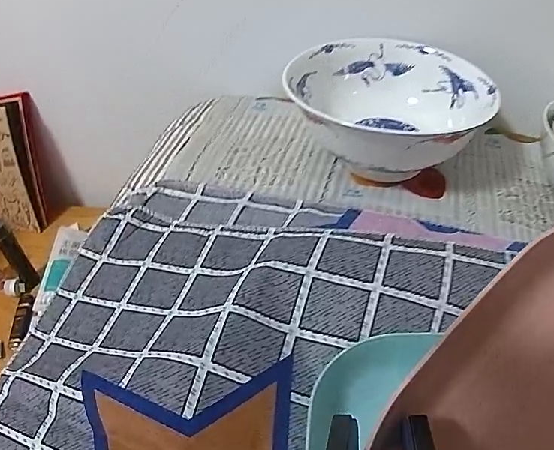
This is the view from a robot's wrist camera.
Question: Please report the distance between the lens and pixel (79, 43). Measure in m. Reply in plain English.
Answer: The z-distance from the camera to pixel (79, 43) is 0.528 m.

Question: How far is pixel (286, 376) away from pixel (516, 396), in m? Reply in plain English.
Answer: The estimated distance from pixel (516, 396) to pixel (286, 376) is 0.159 m.

Question: I'd like the distance from the camera to pixel (67, 141). Measure in m. Reply in plain English.
Answer: The camera sees pixel (67, 141) at a depth of 0.638 m.

Question: What's the camera depth reading for pixel (458, 339), in m? Reply in plain English.
Answer: Relative to the camera, pixel (458, 339) sits at a depth of 0.119 m.

